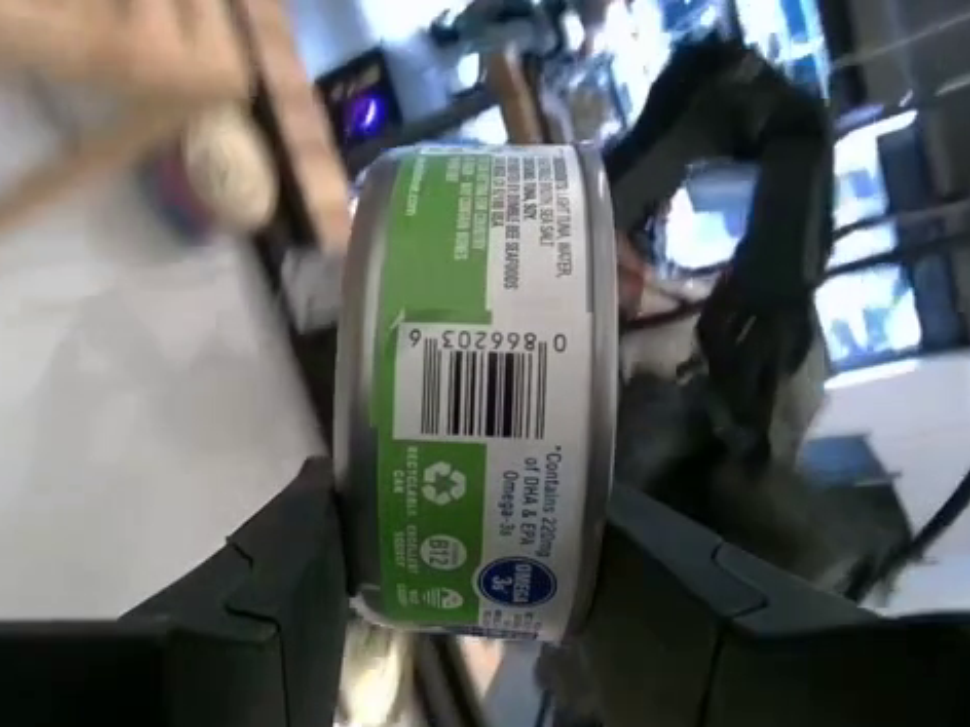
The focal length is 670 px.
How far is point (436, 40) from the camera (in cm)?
356.6
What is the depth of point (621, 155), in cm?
46.9
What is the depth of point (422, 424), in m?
0.081
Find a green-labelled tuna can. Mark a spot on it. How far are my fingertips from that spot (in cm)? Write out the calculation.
Where the fingertips would meet: at (447, 492), depth ≈ 11.0 cm
Green-labelled tuna can: at (483, 370), depth ≈ 8.0 cm
Forward = object depth - fingertip depth = 8.0 - 11.0 = -3.0 cm
Right of the fingertips ≈ 0.2 cm
Down from the fingertips ≈ -2.0 cm
Total distance = √(forward² + right² + down²) = √((-3.0)² + 0.2² + (-2.0)²) = 3.6 cm
